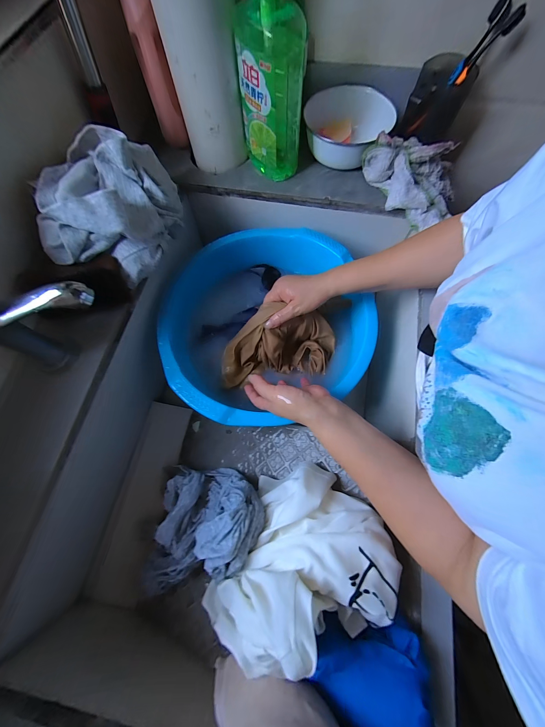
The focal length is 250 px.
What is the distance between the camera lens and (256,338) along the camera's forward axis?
42.5cm

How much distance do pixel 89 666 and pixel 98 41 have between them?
3.119 ft

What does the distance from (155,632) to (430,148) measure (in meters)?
0.857

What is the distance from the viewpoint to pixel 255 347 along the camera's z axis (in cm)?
43.8

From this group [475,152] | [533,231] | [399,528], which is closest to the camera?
[533,231]

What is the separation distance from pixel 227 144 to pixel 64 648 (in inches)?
31.35

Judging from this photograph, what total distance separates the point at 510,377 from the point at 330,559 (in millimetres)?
228

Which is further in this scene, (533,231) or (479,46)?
(479,46)

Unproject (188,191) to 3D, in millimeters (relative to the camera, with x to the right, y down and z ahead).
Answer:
(-165, -339, 499)

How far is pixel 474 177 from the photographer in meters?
0.606

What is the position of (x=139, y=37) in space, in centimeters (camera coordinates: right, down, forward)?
(-19.4, -47.7, 37.1)

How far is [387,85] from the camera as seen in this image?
1.474ft

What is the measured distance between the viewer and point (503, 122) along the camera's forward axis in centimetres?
49.7

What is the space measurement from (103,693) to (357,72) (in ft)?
3.198

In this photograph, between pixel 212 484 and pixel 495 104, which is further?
pixel 495 104

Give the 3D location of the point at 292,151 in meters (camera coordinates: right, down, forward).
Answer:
(0.038, -0.400, 0.478)

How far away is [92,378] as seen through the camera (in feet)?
1.195

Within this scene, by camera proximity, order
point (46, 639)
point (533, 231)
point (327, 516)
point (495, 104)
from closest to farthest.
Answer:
point (533, 231) → point (327, 516) → point (46, 639) → point (495, 104)

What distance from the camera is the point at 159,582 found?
0.375 m

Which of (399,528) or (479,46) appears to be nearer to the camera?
(399,528)

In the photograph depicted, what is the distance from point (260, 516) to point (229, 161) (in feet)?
1.972

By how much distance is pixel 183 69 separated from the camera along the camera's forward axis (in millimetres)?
365

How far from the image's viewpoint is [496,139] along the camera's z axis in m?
0.526
